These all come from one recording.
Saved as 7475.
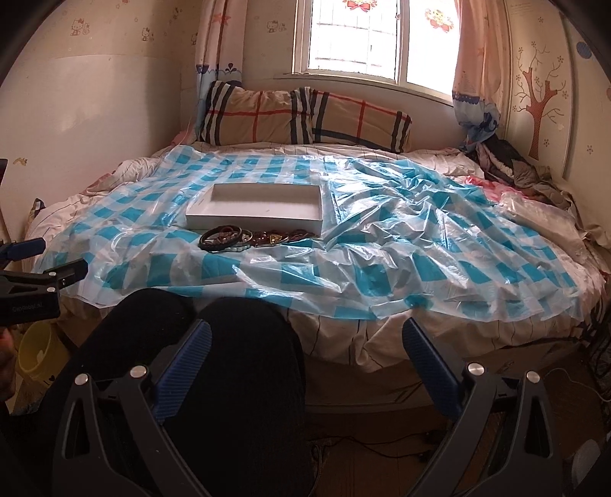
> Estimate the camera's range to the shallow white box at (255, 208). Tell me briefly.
Maybe 54.5 centimetres.
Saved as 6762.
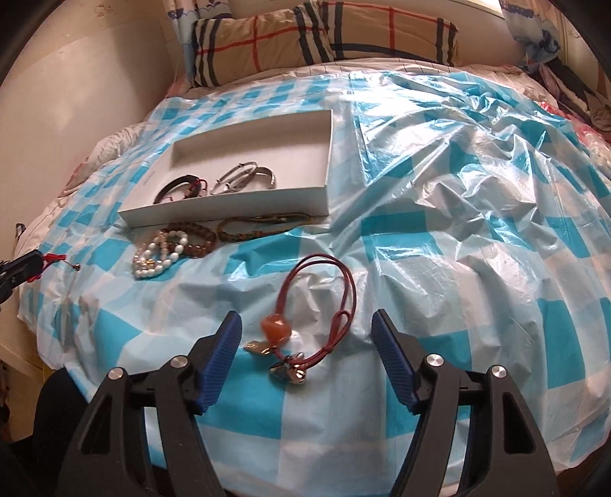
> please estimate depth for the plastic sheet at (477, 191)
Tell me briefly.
It's 17.9 centimetres away.
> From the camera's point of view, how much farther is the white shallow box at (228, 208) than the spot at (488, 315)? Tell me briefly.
The white shallow box at (228, 208) sits 11.5 centimetres further back.
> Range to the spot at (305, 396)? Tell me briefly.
The spot at (305, 396) sits about 11.0 centimetres away.
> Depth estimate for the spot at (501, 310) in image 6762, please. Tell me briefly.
It's 10.2 centimetres away.
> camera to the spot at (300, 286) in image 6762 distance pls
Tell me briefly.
It's roughly 15.0 centimetres from the lens.
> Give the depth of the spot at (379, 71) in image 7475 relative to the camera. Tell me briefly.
Approximately 118.0 centimetres.
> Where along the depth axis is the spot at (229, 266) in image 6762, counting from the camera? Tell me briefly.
Depth: 17.1 centimetres.
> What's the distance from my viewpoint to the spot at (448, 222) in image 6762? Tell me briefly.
I'd say 17.0 centimetres.
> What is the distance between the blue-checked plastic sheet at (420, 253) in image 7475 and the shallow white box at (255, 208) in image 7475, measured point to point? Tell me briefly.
Roughly 37.8 centimetres.
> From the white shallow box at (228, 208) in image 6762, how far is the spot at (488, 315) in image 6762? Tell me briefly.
About 23.5 centimetres, straight-line.
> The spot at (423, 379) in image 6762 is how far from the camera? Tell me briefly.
Looks like 6.6 centimetres.
